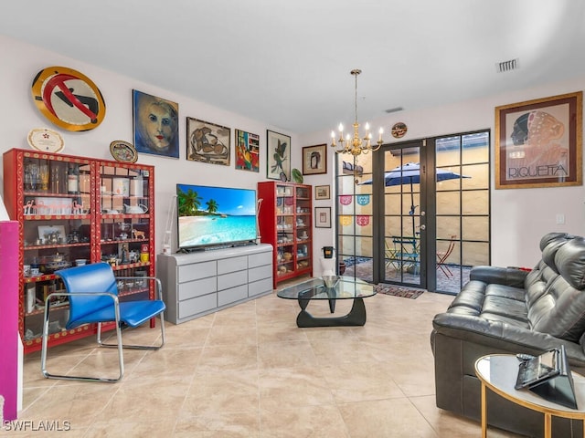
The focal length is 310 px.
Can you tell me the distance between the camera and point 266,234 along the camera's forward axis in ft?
16.4

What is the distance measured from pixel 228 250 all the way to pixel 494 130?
3845 millimetres

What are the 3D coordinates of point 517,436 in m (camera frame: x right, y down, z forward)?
(1.22, 1.18, 1.66)

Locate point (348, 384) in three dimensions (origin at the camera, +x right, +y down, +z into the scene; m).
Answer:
(0.40, 1.17, 2.17)

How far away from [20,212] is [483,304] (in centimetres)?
389

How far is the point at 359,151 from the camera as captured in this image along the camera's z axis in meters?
3.18

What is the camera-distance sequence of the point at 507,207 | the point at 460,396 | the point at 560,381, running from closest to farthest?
the point at 560,381 < the point at 460,396 < the point at 507,207

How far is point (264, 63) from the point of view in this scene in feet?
10.1

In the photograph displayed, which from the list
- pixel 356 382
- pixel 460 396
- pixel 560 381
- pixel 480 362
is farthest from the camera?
pixel 356 382

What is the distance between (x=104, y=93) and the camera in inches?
127

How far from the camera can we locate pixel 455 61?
10.1 ft

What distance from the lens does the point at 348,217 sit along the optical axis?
5457 mm

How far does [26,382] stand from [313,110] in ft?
14.0

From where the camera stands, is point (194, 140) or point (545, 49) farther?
point (194, 140)

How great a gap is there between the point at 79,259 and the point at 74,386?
1173 millimetres

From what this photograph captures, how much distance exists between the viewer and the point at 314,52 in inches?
113

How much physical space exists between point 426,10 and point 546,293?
2.29 m

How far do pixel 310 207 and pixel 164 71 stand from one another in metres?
3.33

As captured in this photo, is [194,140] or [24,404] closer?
[24,404]

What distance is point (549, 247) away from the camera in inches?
99.0

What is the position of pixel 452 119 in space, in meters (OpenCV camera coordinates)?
(2.28, -1.42, 4.36)

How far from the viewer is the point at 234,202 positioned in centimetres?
436
